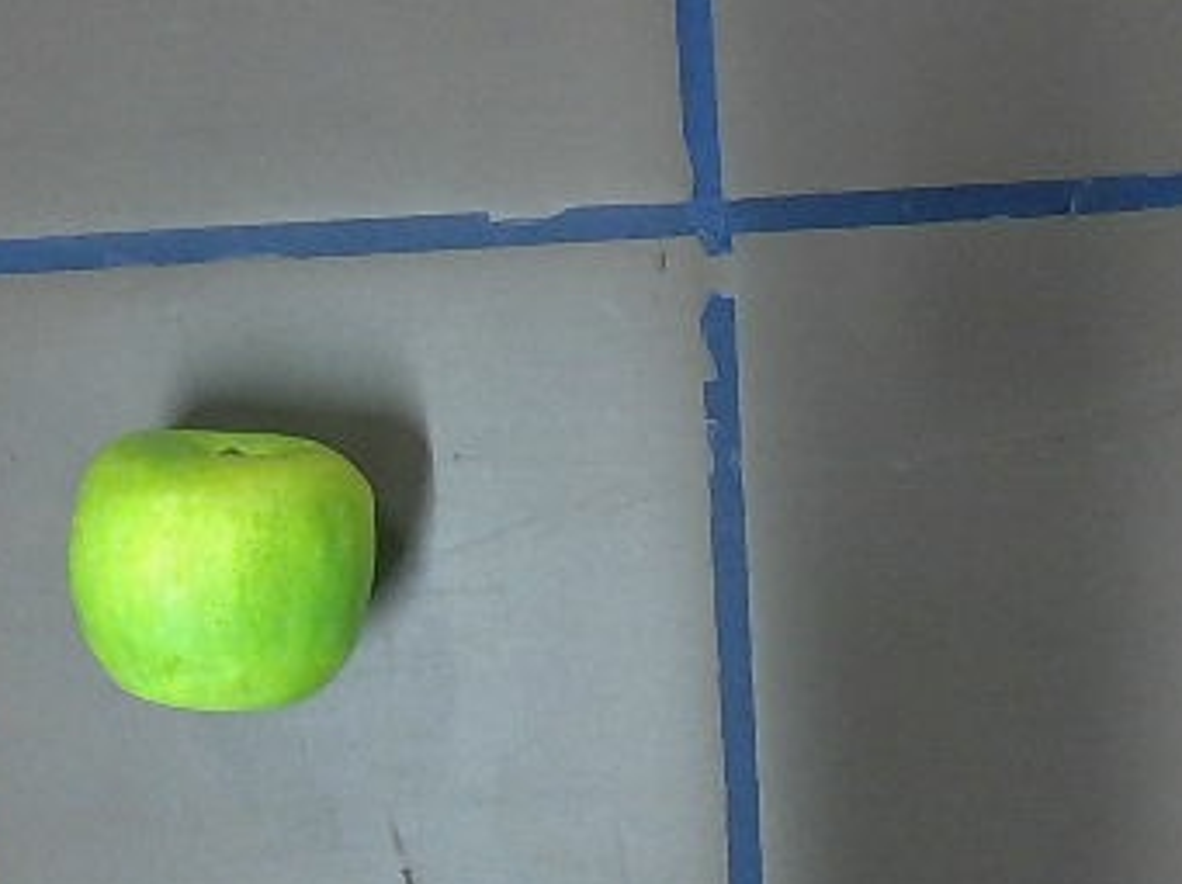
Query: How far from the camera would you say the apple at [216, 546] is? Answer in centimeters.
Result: 39.8cm
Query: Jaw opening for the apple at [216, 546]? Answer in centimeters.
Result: 7.5cm
